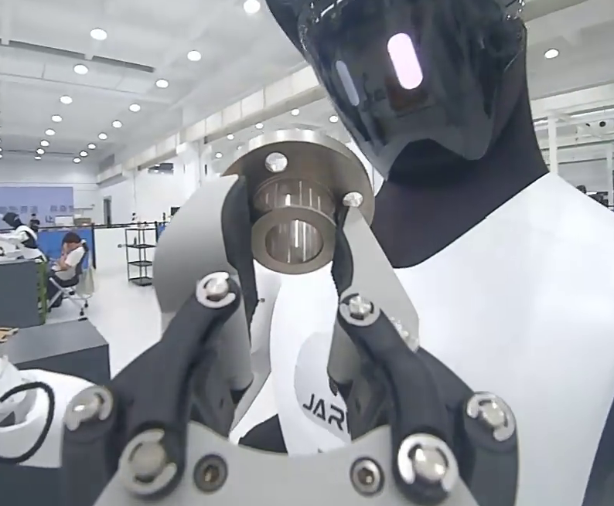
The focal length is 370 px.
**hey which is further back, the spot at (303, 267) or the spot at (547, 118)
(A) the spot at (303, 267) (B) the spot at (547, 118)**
(B) the spot at (547, 118)

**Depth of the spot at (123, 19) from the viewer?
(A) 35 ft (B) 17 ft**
(B) 17 ft

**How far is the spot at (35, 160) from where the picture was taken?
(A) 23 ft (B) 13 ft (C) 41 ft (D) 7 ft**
(A) 23 ft

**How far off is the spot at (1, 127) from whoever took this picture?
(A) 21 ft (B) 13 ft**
(A) 21 ft

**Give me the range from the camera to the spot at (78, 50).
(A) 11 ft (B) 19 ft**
(B) 19 ft

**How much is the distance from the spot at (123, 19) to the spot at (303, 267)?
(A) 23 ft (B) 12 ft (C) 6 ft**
(A) 23 ft

